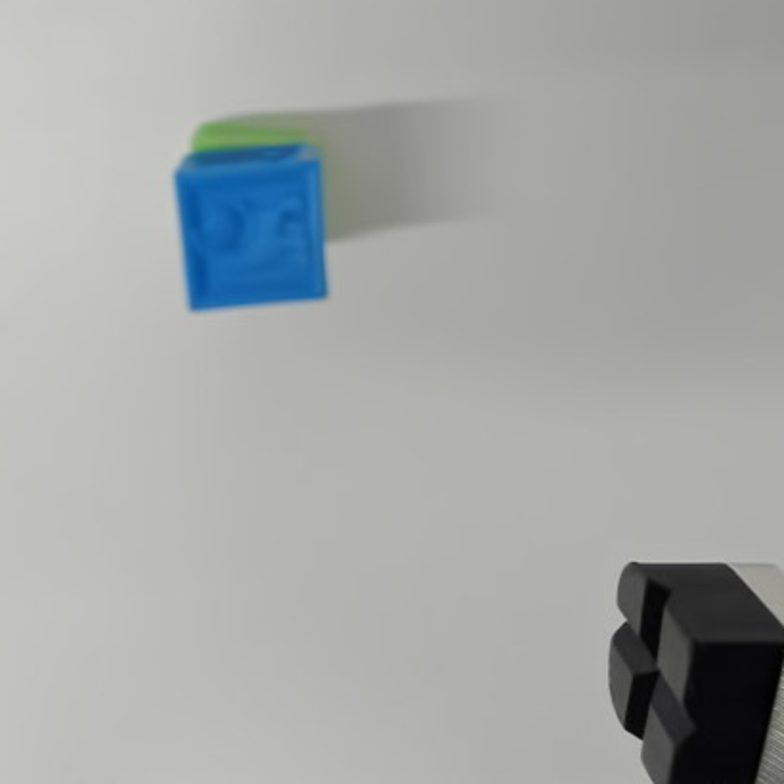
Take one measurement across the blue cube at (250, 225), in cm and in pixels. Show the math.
Actual size ≈ 5.2 cm
Endpoints: (182, 232), (321, 219)
Size in pixels = √((321 − 182)² + (232 − 219)²) = 140 px
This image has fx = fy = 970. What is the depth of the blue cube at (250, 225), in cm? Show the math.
Depth = focal length × actual size / size in pixels = 970 × 5.2 / 140 = 36.0 cm
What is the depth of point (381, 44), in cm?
43.8
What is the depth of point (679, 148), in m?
0.449
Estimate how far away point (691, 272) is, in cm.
46.6
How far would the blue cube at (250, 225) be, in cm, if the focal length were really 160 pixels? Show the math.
Depth = focal length × actual size / size in pixels = 160 × 5.2 / 140 = 5.9 cm
